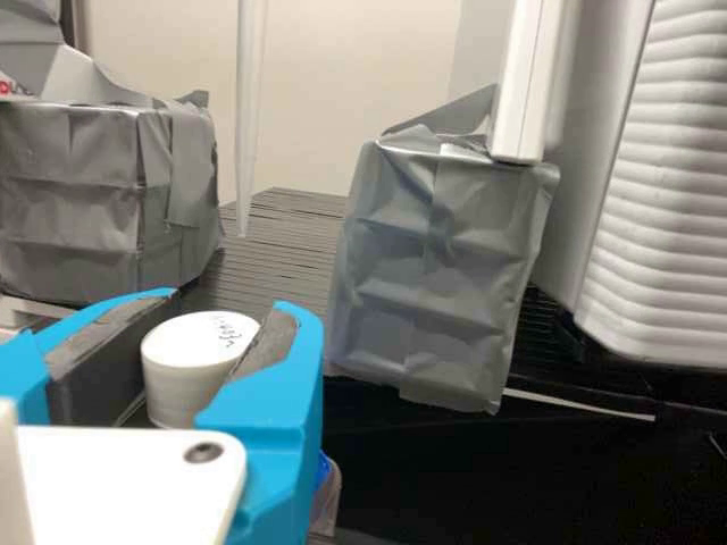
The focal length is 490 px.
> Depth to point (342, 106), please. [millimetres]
850 millimetres.
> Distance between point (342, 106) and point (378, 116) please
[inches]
2.6 inches.
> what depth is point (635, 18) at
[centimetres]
20.6 centimetres.
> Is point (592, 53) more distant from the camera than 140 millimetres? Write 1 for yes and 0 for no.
1
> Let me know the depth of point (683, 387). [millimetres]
271 millimetres.
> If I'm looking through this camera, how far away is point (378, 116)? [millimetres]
840 millimetres.
